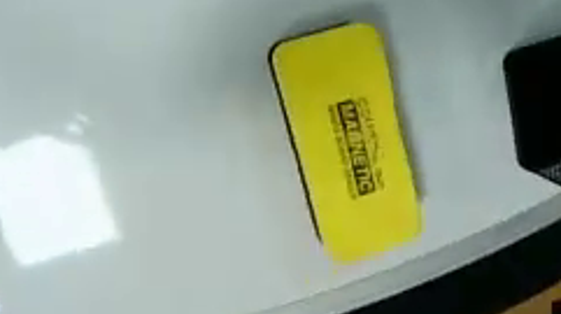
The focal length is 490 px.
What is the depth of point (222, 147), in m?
0.238
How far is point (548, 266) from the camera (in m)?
0.274
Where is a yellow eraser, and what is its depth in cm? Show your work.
Location: (334, 77)
Edges: (296, 156), (399, 130)
Apparent size = √((399 - 296)² + (156 - 130)²) = 106 px
Actual size ≈ 4.9 cm
Distance = focal length × actual size / apparent size = 490 × 4.9 / 106 = 22.7 cm
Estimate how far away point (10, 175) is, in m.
0.227
